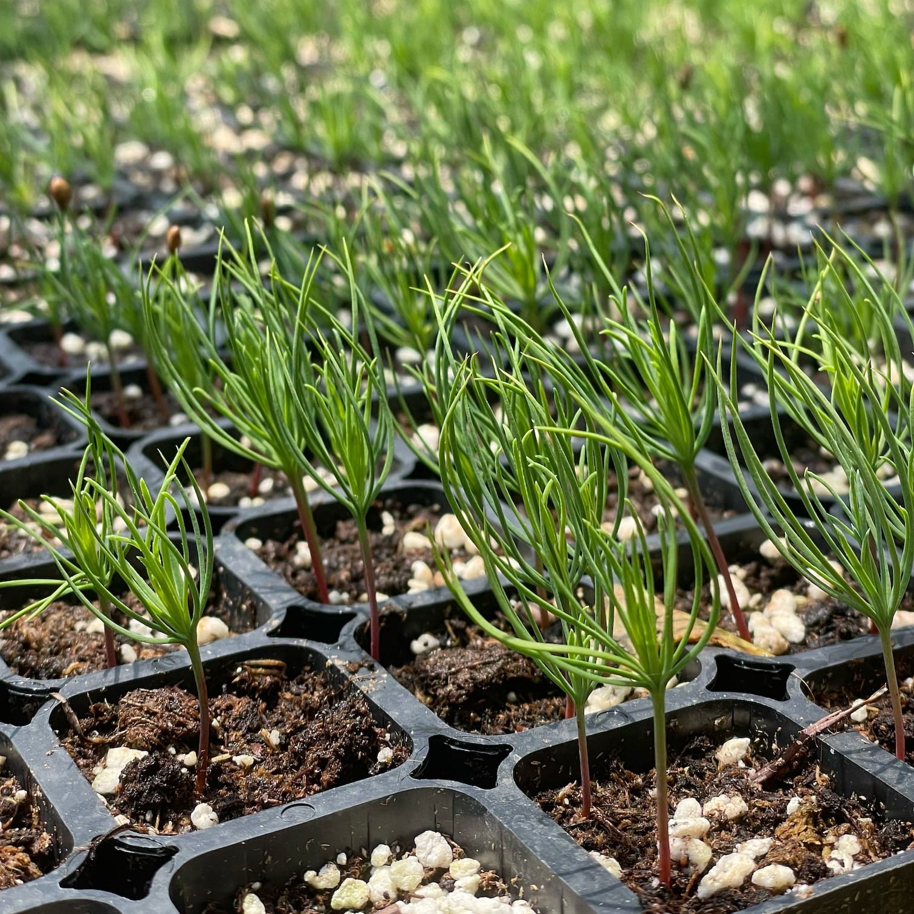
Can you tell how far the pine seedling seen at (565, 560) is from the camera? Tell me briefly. 24.9 cm or so.
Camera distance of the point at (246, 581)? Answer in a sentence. The depth is 31.4 cm.
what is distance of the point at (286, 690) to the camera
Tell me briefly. Roughly 29.2 cm.
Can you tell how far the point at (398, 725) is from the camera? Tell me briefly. Maybe 27.3 cm.
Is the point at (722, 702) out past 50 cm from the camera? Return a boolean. False
